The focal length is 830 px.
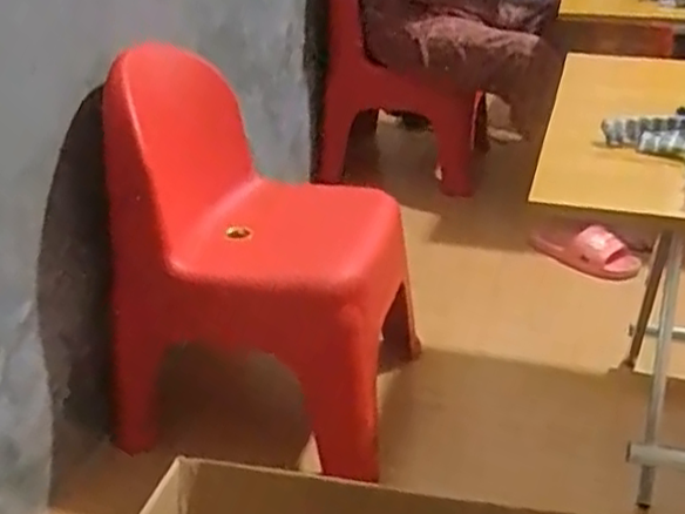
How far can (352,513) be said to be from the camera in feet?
2.910

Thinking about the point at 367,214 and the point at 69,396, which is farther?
the point at 367,214

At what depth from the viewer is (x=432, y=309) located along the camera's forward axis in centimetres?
184.9

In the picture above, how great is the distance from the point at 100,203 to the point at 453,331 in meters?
0.971

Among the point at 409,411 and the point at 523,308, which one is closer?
the point at 409,411

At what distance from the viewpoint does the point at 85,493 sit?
114.6 cm

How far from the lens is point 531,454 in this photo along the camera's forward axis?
3.769 feet

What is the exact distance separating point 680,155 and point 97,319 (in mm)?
763

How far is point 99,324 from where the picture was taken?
3.708 ft

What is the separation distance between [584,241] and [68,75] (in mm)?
1008

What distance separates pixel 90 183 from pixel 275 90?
600 mm

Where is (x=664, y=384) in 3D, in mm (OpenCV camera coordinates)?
(510, 202, 1292)

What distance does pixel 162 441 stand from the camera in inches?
46.85

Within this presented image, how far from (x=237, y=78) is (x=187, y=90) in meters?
0.338

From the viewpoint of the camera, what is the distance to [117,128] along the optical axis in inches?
40.83

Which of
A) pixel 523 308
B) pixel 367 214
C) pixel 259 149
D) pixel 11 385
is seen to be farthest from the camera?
pixel 523 308

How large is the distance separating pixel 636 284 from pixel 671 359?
25.0 cm

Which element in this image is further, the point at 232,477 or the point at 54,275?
the point at 54,275

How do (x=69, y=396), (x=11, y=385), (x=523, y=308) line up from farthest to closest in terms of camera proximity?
1. (x=523, y=308)
2. (x=69, y=396)
3. (x=11, y=385)

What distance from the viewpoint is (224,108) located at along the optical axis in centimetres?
119.9

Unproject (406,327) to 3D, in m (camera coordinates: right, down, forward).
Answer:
(0.102, 0.113, 1.314)

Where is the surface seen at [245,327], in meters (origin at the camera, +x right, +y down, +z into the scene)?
(-0.126, 0.092, 1.082)

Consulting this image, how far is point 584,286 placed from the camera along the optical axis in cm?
161.0
